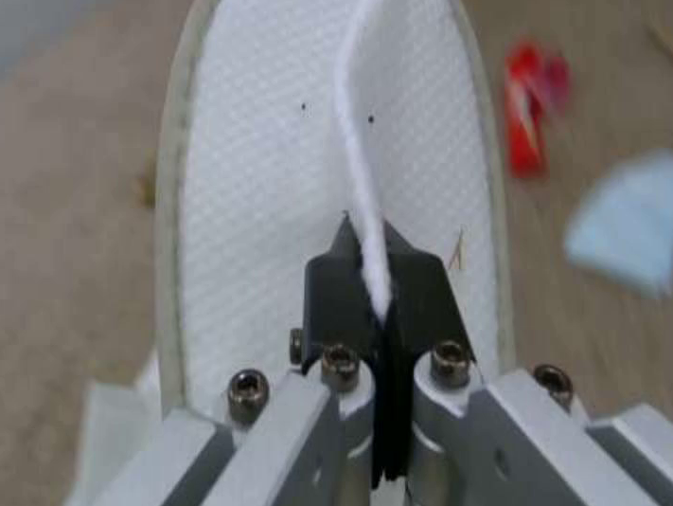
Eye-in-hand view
[request] How far back from the lens is the point at x=24, y=59? (Unit: cm) Format: JSON
[reply] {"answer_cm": 123.3}
[request] I want to know how far the point at x=267, y=113 is from the camera. (Unit: cm) Format: JSON
[reply] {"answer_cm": 14.2}
[request] How far away from the viewer does the point at x=95, y=61 sit? (Unit: cm) Format: JSON
[reply] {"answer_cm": 110.5}
[request] Which has more distance from the camera: the point at x=578, y=4 or the point at x=269, y=328? Format: JSON
[reply] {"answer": "point at x=578, y=4"}
[request] Say the depth of the point at x=120, y=171. (Unit: cm) Format: JSON
[reply] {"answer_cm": 72.4}
[request] Distance, the point at x=120, y=171 to the point at x=269, y=328? (Unit: cm) Format: JSON
[reply] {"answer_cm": 68.7}
[request] How far back from the lens is the point at x=48, y=55? (Unit: cm) Format: JSON
[reply] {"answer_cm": 120.5}
